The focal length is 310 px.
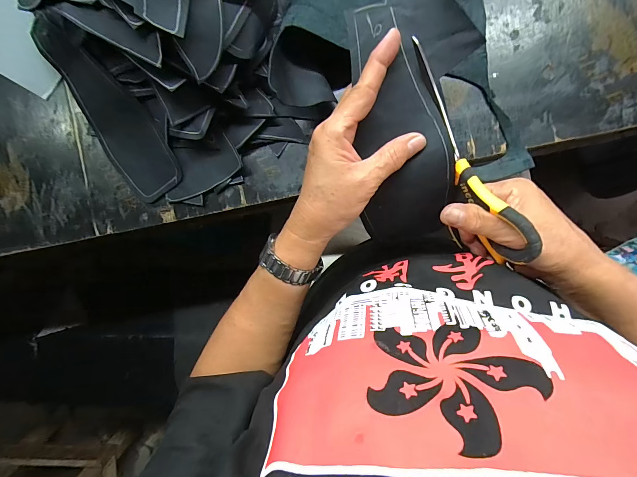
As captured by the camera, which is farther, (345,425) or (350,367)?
(350,367)

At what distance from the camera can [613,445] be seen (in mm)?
132

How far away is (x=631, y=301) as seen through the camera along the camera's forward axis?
229mm

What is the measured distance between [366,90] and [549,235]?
0.571ft

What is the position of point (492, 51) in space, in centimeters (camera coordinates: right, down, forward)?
(16.6, -17.9, 29.4)

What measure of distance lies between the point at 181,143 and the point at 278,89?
0.129m

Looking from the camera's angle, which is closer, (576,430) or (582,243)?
(576,430)

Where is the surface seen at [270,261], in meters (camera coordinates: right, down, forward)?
(-0.042, 0.020, 0.268)

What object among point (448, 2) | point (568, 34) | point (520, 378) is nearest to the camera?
point (520, 378)

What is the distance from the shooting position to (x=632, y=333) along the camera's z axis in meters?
0.237

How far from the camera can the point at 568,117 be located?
0.292 m

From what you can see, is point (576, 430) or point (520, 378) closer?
point (576, 430)

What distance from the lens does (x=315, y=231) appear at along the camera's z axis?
247 mm

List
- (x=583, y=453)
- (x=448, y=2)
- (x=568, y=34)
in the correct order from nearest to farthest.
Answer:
(x=583, y=453)
(x=448, y=2)
(x=568, y=34)

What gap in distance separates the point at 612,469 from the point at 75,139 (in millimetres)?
489

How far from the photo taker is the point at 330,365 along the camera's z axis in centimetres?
19.2

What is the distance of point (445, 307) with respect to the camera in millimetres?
214

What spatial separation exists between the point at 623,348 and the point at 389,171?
175mm

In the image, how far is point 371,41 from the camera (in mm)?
228

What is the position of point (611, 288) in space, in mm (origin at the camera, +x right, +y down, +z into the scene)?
(219, 37, 230)

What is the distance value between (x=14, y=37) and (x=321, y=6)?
31.3cm

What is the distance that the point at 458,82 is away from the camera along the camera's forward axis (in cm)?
29.9

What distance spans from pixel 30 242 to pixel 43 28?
0.229 metres
